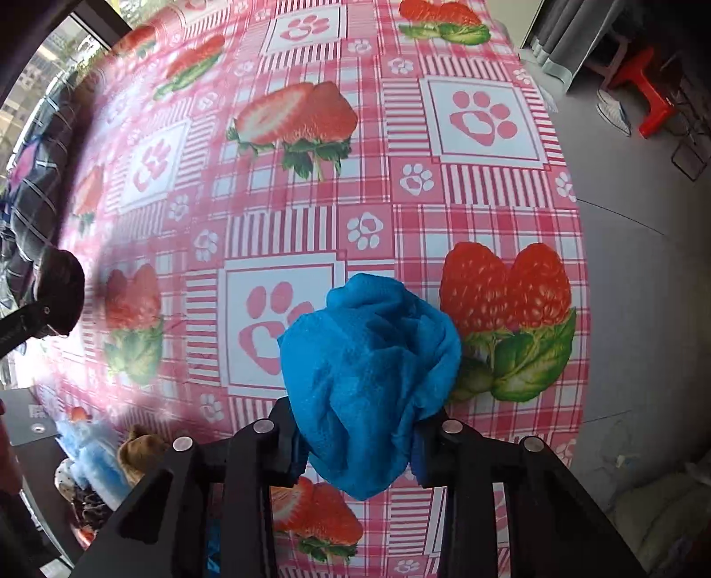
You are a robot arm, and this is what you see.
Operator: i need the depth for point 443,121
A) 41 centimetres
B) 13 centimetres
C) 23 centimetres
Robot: B
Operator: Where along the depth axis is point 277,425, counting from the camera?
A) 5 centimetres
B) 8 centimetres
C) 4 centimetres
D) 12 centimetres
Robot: B
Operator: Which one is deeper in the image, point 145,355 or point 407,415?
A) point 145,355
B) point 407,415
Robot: A
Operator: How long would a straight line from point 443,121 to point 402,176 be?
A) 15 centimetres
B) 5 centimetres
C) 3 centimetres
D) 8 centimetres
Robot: B
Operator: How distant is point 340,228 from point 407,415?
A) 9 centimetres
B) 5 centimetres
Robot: A
